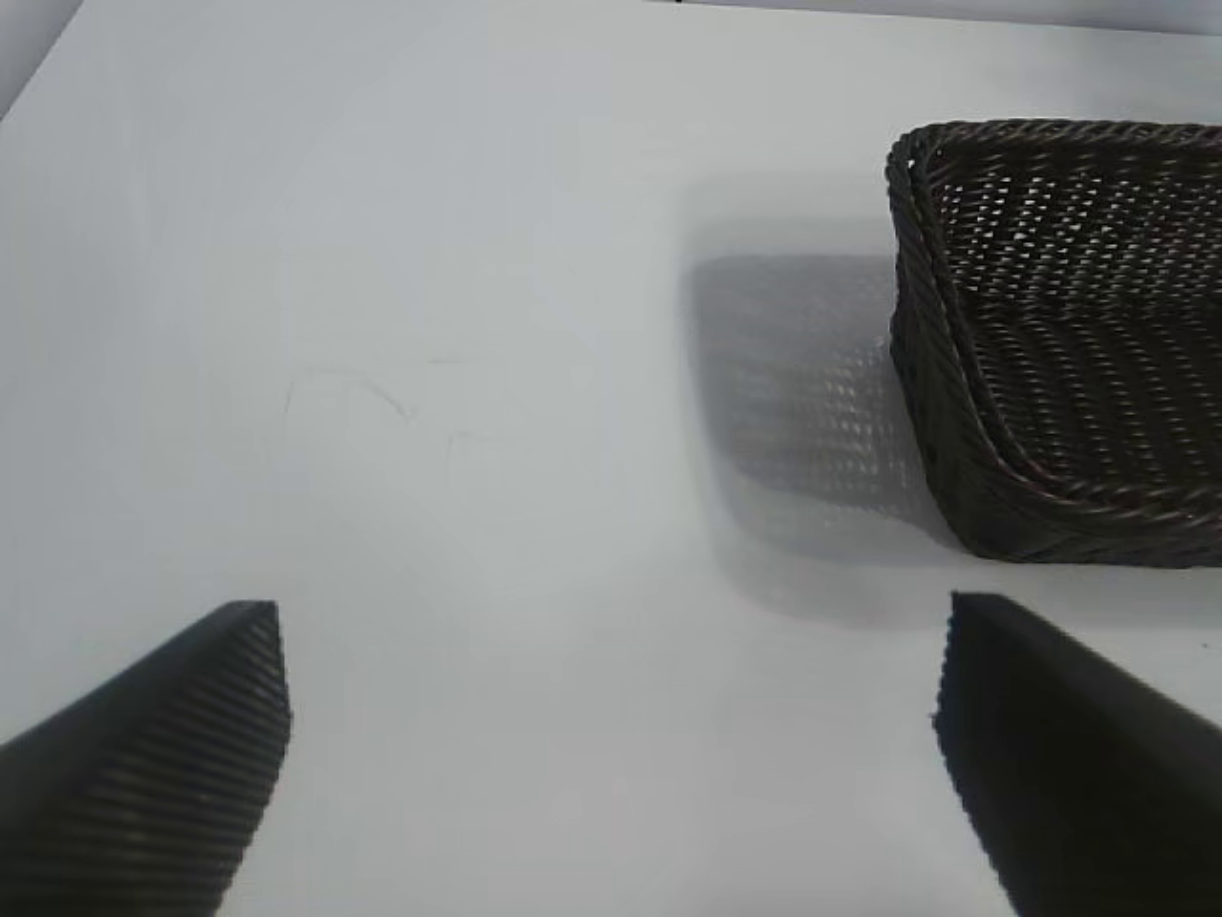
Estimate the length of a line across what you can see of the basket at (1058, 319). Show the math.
Actual size ~ 18.9 cm
Edge pixels: (1053, 121), (1053, 560)
Size in pixels = 560 - 121 = 439 px
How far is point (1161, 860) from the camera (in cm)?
8.8
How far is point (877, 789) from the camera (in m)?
0.351
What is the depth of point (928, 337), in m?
0.370
